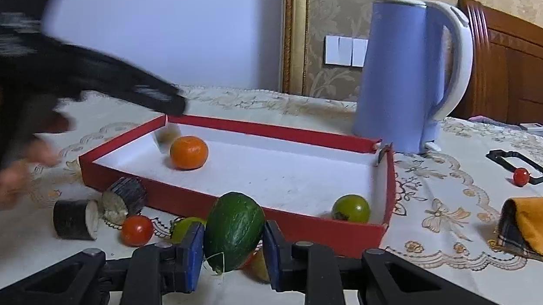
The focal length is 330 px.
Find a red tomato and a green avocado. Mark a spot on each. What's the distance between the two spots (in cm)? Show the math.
Red tomato: at (137, 229), depth: about 25.1 cm
Green avocado: at (234, 232), depth: about 13.2 cm
Difference in the image plane: about 8.3 cm
Depth difference = 25.1 - 13.2 = 11.9 cm
Distance = sqrt(difference in the image plane^2 + depth difference^2) = sqrt(8.3^2 + 11.9^2) = 14.5 cm
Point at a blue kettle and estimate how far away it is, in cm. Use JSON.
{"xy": [411, 78], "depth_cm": 41.2}
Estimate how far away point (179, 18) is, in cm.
103.8
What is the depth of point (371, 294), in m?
0.073
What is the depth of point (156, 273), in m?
0.078
